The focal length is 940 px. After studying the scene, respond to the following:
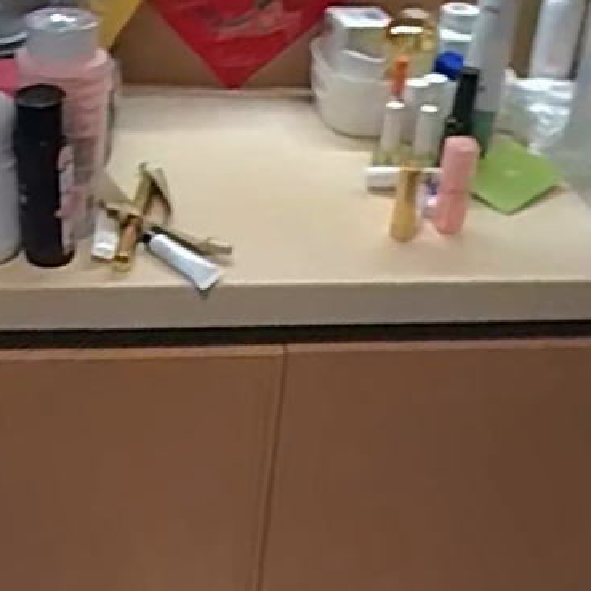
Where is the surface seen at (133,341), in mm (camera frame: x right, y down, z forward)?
(-127, 36, 751)

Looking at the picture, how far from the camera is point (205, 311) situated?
2.404 ft

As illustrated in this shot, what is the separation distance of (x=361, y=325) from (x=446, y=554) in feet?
1.332

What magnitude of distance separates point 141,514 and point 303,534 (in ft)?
0.590

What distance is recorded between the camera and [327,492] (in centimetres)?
103.4

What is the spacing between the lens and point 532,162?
36.09 inches

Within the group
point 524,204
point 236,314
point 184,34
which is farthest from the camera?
point 184,34

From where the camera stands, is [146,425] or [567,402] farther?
[146,425]

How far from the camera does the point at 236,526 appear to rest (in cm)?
108.8

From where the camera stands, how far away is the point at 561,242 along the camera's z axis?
2.717 feet

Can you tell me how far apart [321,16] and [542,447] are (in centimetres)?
50.1

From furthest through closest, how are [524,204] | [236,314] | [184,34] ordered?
[184,34] > [524,204] > [236,314]

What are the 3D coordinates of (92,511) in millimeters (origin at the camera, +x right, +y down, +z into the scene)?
(-221, 233, 1059)

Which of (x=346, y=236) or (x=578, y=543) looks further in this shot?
(x=578, y=543)

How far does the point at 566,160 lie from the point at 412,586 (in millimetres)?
511

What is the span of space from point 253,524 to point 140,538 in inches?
5.01

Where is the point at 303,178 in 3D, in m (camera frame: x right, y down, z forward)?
(0.007, -0.107, 0.850)

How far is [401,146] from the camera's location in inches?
35.71

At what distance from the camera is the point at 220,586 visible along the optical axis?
111.7 cm

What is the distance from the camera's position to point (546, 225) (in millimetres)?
853

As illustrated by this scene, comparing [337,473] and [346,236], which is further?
[337,473]

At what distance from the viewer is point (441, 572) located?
3.550 feet

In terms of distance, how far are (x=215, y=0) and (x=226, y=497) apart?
541 mm
